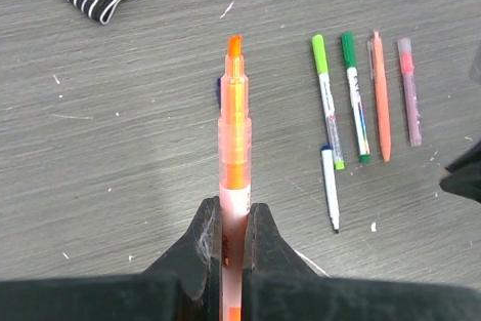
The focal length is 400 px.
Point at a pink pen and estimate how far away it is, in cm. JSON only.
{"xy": [404, 48], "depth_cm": 43.5}
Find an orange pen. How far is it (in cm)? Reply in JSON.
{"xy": [377, 67], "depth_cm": 42.6}
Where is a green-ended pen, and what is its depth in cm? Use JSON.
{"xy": [348, 38], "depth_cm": 42.4}
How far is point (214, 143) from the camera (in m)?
0.393
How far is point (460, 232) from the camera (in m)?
0.413
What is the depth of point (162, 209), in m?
0.375
